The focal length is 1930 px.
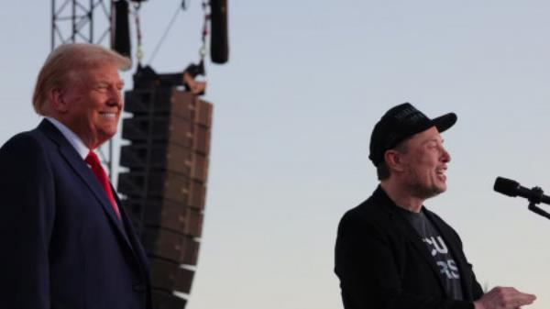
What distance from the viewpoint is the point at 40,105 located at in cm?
705

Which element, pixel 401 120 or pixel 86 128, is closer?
pixel 86 128

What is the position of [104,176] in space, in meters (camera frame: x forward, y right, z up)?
(7.10, -0.63, -0.08)

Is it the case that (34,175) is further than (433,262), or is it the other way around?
(433,262)

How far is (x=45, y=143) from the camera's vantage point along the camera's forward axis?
672cm

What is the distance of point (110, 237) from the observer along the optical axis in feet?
22.1

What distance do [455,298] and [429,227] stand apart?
0.48 meters

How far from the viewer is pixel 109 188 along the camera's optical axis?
714 cm

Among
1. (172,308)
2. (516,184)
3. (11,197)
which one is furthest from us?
(172,308)

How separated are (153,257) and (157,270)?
295 mm

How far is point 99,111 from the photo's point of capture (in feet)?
22.6

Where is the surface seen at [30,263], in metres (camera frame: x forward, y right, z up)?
(6.30, -0.80, -0.36)

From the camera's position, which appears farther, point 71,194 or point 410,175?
point 410,175

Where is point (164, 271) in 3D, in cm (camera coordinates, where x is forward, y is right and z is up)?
(3160, -181, -193)

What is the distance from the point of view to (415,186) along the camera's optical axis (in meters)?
8.61

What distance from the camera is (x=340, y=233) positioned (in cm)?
854

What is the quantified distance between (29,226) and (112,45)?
997 inches

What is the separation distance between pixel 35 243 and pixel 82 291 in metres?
0.28

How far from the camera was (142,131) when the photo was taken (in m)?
31.7

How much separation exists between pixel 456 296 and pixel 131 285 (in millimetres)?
2035

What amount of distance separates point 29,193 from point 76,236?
24 cm

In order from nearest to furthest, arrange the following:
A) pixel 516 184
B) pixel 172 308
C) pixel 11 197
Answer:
1. pixel 11 197
2. pixel 516 184
3. pixel 172 308

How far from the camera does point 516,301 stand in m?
7.88
